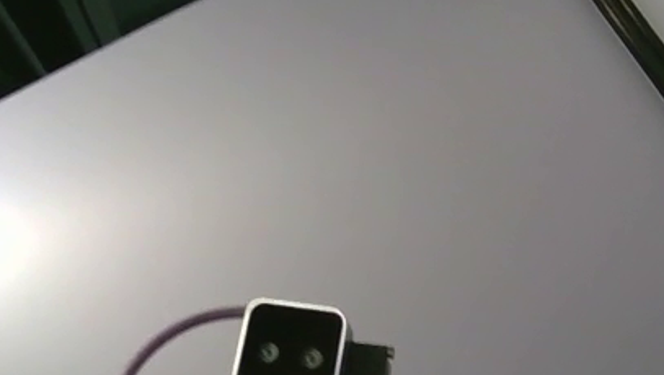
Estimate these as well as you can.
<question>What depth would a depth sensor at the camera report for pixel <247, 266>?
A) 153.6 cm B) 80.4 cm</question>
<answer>B</answer>
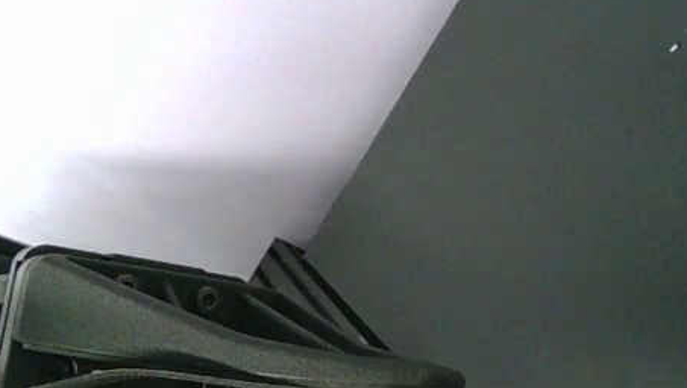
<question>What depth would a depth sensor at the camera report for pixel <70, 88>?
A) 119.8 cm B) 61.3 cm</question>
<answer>B</answer>
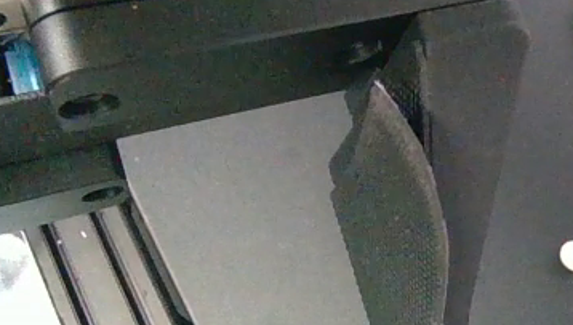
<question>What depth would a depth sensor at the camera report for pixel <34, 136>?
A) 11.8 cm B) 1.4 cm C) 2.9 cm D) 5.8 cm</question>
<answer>A</answer>
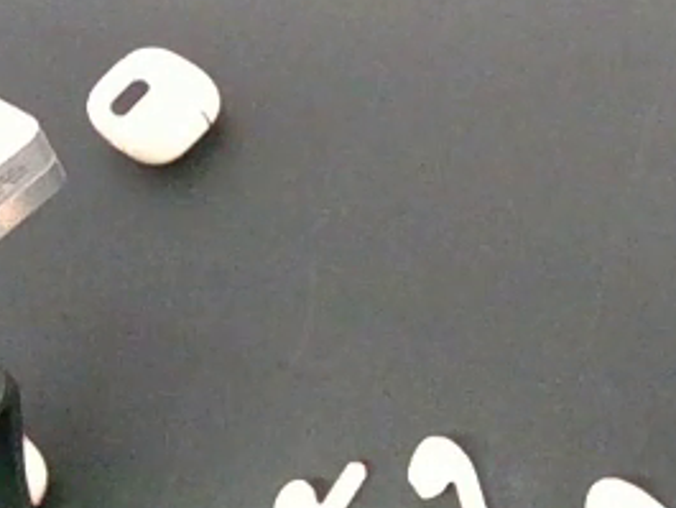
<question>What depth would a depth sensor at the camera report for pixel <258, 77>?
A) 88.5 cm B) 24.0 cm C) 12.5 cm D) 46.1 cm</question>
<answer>D</answer>
